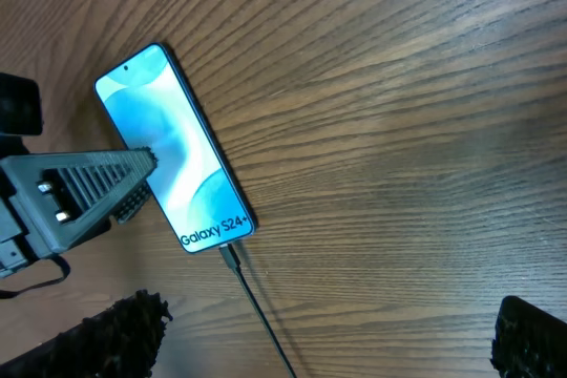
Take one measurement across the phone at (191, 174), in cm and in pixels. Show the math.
Actual size ≈ 16.1 cm
Edge pixels: (127, 60), (228, 241)
Apparent size = sqrt((228 - 127)^2 + (241 - 60)^2) = 207 px
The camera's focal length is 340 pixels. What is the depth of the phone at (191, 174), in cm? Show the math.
Depth = focal length * actual size / apparent size = 340 * 16.1 / 207 = 26.4 cm
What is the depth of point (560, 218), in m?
0.169
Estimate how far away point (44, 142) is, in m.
0.395
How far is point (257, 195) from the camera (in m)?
0.263
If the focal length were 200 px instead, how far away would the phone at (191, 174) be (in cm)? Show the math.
Depth = focal length * actual size / apparent size = 200 * 16.1 / 207 = 15.6 cm
